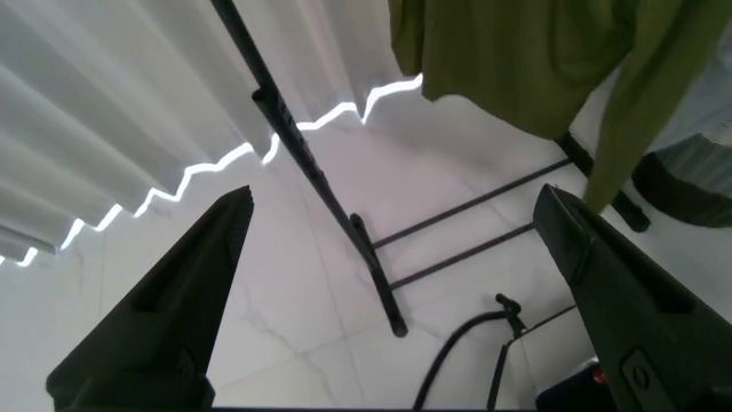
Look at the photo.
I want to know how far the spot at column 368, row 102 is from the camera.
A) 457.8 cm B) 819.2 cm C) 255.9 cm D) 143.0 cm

D) 143.0 cm

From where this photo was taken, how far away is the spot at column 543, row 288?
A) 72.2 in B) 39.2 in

B) 39.2 in

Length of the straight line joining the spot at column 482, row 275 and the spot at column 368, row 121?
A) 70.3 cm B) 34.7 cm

A) 70.3 cm

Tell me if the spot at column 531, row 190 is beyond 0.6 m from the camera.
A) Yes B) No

A) Yes

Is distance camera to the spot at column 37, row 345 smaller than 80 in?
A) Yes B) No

A) Yes

